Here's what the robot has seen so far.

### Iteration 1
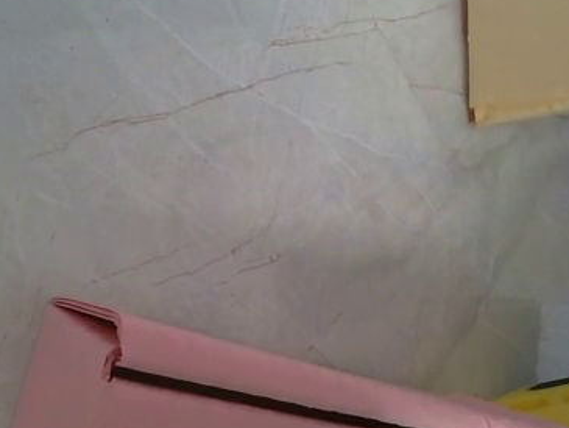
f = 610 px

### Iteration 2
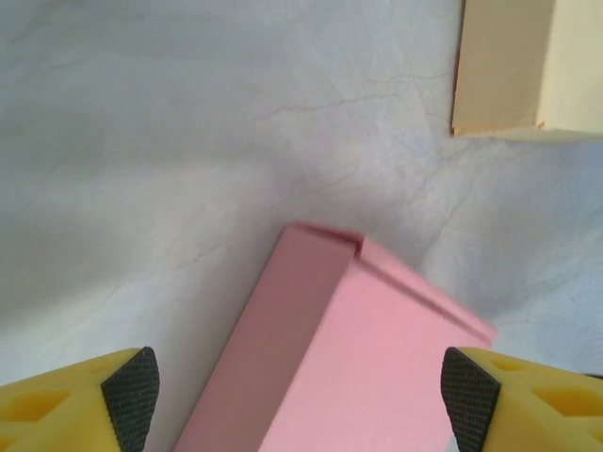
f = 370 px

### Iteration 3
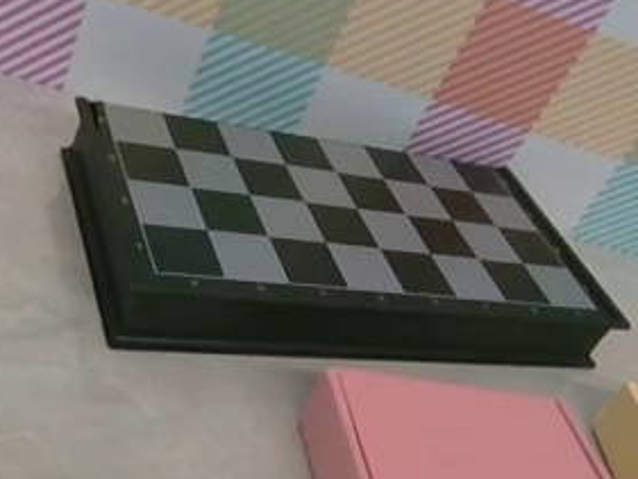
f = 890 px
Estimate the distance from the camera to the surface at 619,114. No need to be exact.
725 mm.
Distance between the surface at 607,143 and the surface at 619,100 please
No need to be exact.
39 mm.
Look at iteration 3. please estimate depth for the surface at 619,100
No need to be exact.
716 mm.
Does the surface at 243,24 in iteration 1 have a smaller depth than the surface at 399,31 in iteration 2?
Yes.
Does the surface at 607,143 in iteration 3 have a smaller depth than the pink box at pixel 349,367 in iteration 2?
No.
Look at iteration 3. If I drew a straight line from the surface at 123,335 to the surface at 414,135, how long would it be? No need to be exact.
329 mm.
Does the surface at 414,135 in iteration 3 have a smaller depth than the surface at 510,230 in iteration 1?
No.
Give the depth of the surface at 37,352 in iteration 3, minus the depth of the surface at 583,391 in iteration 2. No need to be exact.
370 mm.
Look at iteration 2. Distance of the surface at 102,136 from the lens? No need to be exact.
104 mm.
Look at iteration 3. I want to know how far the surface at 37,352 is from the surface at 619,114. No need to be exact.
495 mm.
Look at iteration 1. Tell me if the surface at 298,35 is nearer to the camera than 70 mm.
No.
